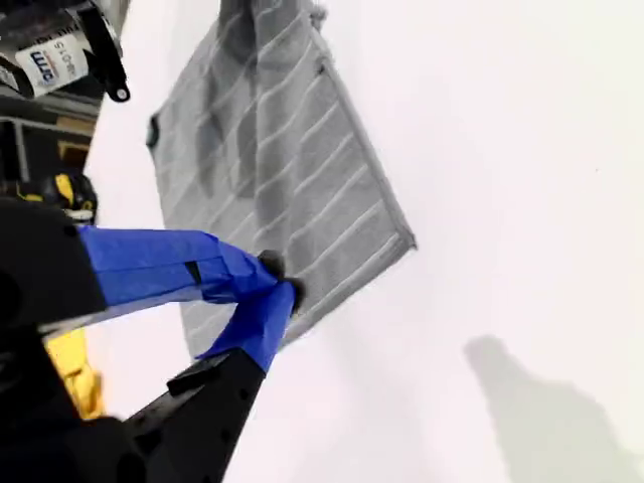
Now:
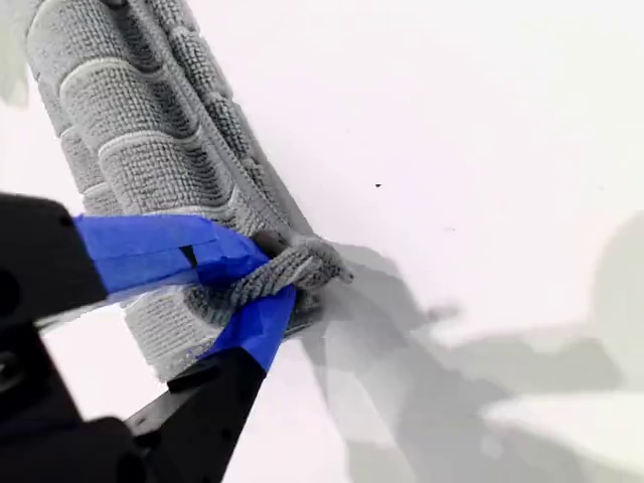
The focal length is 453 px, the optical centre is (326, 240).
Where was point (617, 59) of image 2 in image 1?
[470, 279]
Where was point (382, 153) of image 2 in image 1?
[377, 285]
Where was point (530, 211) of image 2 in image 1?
[431, 337]
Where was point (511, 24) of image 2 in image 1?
[435, 247]
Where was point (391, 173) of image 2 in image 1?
[379, 297]
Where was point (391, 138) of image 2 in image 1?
[382, 279]
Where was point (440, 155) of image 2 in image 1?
[400, 296]
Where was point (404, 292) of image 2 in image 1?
[373, 361]
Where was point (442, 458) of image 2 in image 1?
[373, 463]
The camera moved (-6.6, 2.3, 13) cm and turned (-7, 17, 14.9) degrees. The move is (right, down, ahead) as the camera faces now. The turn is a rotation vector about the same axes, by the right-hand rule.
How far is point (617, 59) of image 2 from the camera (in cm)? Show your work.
Same point in image 1: (470, 279)
Lens distortion: small
With the camera's turn undone = (470, 279) rotated by (7, -17, -14.9) degrees = (330, 204)
Shift in x = 330 - 617 = -287 px
Pixels from centre = 330 - 326 = 4 px
Depth = (focal length * move right - pixels from centre * move ahead) / shift = (453 * (-6.6) - 4 * 13) / (-287) = (-2989.8 - 52) / (-287) = -3041.8 / (-287) = 10.6 cm
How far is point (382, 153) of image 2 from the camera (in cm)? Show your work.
Same point in image 1: (377, 285)
Lens distortion: small
With the camera's turn undone = (377, 285) rotated by (7, -17, -14.9) degrees = (246, 233)
Shift in x = 246 - 382 = -136 px
Pixels from centre = 246 - 326 = -80 px
Depth = (focal length * move right - pixels from centre * move ahead) / shift = (453 * (-6.6) - (-80) * 13) / (-136) = (-2989.8 - (-1040)) / (-136) = -1949.8 / (-136) = 14.3 cm
